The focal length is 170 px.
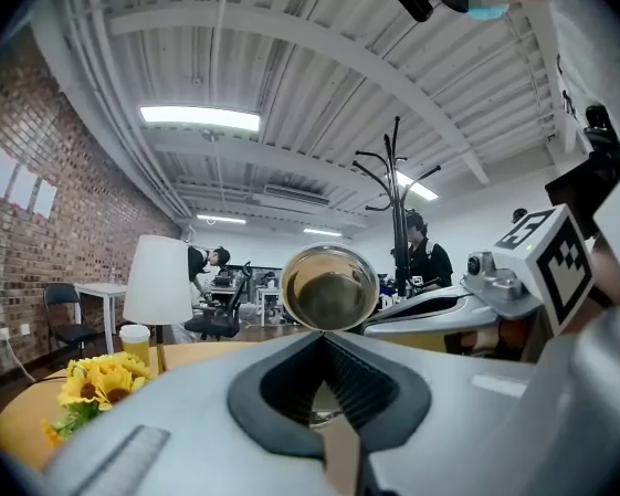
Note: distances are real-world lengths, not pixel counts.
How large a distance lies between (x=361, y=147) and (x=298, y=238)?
3.170 metres

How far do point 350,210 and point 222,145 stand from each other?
3376 mm

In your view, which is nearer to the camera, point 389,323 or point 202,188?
point 389,323

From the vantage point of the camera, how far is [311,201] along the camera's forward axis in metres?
3.382

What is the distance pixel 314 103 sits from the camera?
1.580m

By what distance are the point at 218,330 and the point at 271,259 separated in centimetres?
329.0

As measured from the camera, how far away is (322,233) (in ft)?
15.448

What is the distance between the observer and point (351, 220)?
4.335 m

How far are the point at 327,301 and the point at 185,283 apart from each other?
0.315 meters

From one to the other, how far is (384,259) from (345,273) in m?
4.196

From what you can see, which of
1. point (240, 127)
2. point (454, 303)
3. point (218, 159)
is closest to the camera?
point (454, 303)

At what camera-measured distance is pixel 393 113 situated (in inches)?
61.44

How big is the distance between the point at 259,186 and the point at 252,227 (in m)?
1.469

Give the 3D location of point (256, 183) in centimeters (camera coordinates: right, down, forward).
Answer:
(-113.4, -136.4, 337.2)

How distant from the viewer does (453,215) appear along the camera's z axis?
2581 mm

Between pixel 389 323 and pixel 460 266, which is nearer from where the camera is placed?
pixel 389 323

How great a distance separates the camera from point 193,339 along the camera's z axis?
1.632 metres

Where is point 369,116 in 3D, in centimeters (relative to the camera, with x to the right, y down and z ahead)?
(71.6, -163.1, 168.1)

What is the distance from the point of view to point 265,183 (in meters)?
3.373

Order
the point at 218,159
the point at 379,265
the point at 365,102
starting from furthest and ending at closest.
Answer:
the point at 379,265, the point at 218,159, the point at 365,102

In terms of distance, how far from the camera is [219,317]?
1681 mm

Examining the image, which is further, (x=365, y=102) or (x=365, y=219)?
(x=365, y=219)

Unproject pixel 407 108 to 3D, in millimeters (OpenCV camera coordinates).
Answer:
(1121, -1655, 1452)
